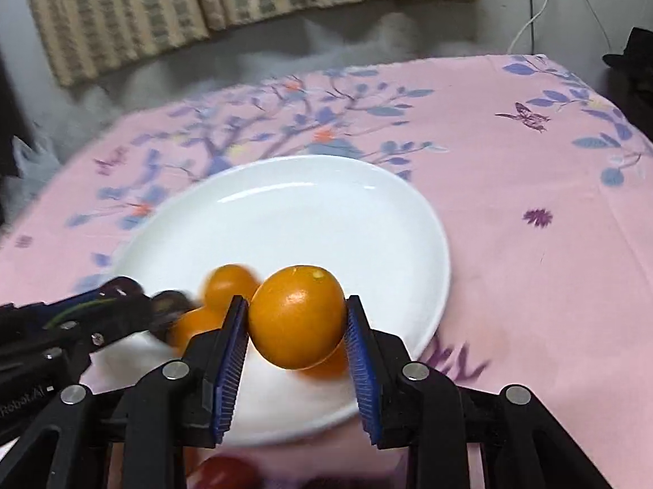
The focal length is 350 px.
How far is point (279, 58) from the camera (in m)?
0.995
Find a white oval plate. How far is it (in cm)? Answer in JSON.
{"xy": [343, 216], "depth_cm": 28.3}
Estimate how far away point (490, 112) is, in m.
0.380
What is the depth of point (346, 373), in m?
0.178
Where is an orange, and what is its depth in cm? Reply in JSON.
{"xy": [296, 321], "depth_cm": 10.4}
